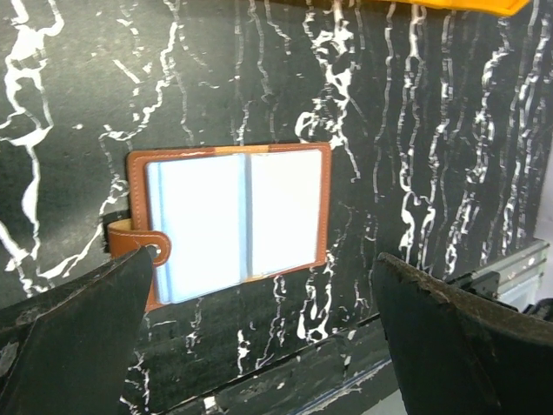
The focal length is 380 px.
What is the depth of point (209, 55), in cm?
23.9
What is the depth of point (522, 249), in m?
0.630
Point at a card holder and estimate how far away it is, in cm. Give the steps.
Location: (232, 200)
Opposite edges: (228, 147), (236, 284)
Apparent size = √((236 − 228)² + (284 − 147)²) = 137 px
Real size ≈ 9.9 cm
Depth = focal length × real size ÷ apparent size = 380 × 9.9 ÷ 137 = 27.5 cm
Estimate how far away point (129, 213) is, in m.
0.232
